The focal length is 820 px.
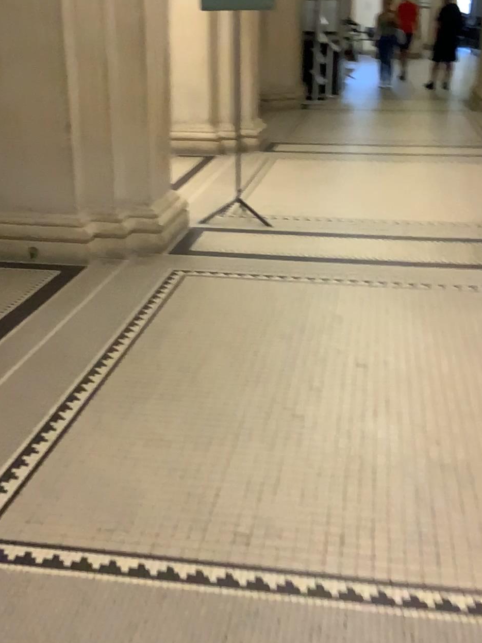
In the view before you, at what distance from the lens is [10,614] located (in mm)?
2064

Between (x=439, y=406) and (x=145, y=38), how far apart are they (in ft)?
9.20

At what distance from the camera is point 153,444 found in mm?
2879

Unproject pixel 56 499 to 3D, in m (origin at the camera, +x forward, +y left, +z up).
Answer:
(2.56, 0.57, -0.55)

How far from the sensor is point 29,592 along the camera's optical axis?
84.7 inches

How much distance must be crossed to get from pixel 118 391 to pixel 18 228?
82.1 inches

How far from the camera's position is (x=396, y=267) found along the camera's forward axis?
485cm

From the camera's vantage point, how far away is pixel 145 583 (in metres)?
2.20

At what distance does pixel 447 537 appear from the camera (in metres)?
2.39

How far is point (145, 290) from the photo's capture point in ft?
14.4

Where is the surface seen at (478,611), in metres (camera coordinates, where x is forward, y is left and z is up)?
(2.10, -0.60, -0.73)

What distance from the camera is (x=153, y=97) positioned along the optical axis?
4858mm

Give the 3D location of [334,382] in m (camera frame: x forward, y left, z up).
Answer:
(3.37, -0.38, -0.25)

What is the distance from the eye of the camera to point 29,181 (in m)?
4.86

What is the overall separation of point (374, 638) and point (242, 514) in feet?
1.98

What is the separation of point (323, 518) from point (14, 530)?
90 centimetres

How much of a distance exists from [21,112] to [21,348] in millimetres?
1741
